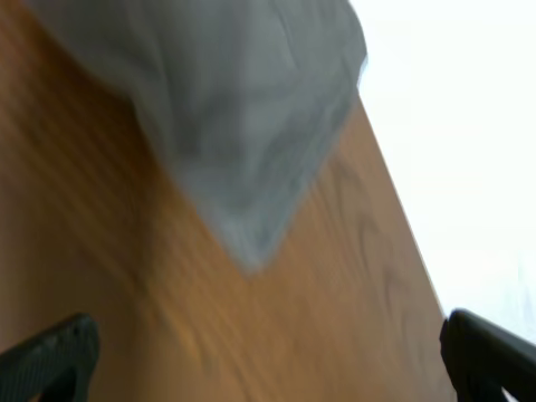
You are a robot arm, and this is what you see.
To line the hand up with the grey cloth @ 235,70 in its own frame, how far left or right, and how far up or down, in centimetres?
left by 2.6 / up by 4.1
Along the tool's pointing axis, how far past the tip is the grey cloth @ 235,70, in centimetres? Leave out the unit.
21.3
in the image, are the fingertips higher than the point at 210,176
No.
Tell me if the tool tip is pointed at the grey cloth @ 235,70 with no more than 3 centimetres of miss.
No.
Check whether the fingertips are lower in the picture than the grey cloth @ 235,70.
Yes.
